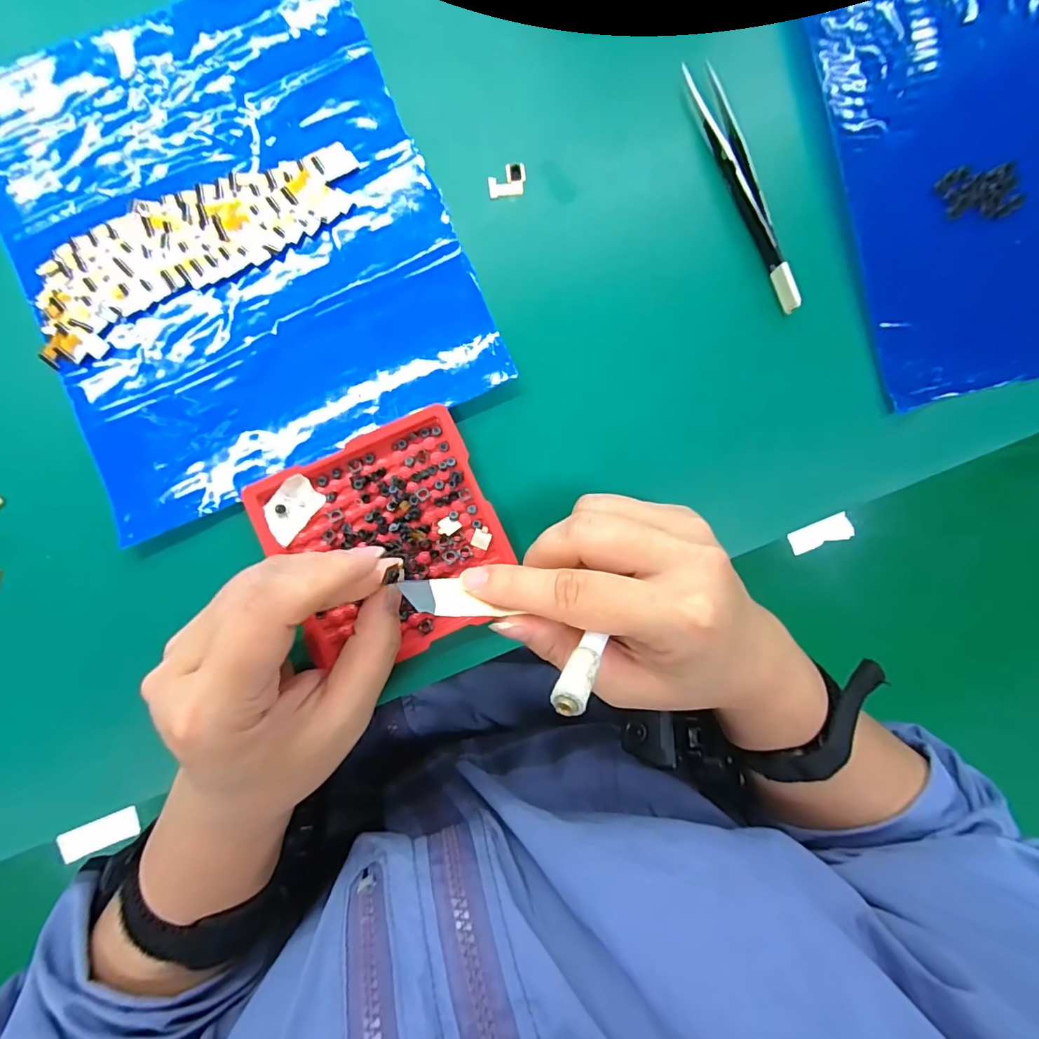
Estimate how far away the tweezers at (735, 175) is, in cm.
23.1
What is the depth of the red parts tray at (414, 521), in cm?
22.2
